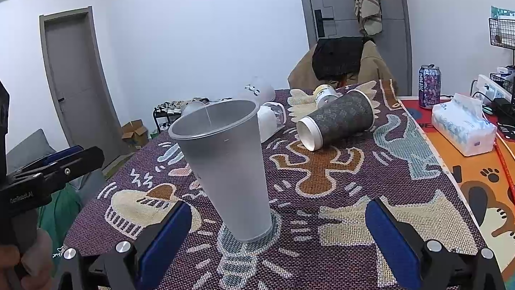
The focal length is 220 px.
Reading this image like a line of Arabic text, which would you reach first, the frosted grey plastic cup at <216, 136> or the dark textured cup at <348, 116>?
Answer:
The dark textured cup
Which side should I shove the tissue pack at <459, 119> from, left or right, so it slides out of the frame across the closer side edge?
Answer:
Left
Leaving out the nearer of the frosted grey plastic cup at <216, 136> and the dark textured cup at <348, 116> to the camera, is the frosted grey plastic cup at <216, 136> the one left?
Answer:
No
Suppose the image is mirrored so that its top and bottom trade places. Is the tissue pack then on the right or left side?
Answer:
Right
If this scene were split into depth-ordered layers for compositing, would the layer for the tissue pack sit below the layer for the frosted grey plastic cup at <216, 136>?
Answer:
Yes
